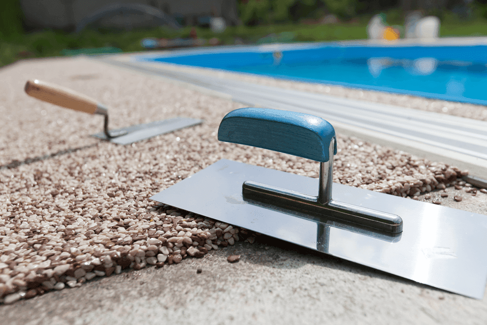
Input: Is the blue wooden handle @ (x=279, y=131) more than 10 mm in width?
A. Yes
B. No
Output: A.
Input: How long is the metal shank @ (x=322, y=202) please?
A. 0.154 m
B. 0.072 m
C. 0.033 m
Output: A.
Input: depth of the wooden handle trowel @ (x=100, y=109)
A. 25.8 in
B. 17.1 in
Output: A.
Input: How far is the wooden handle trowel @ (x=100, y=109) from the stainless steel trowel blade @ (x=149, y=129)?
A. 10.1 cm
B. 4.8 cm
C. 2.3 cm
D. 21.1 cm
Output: A.
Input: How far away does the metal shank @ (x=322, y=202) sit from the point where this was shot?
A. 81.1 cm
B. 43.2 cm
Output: B.
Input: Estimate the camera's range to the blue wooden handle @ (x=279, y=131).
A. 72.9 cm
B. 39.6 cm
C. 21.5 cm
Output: B.
